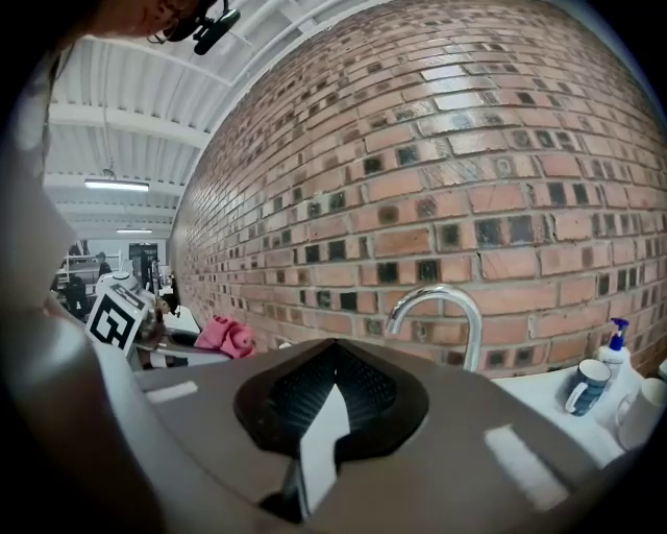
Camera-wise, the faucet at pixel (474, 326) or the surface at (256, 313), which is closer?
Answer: the faucet at pixel (474, 326)
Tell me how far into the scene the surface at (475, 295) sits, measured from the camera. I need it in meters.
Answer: 0.23 meters
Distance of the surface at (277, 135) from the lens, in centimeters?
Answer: 50 centimeters
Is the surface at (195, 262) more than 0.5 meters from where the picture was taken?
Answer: yep
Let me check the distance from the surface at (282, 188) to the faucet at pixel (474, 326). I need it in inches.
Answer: 23 inches
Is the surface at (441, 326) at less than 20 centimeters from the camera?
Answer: nope
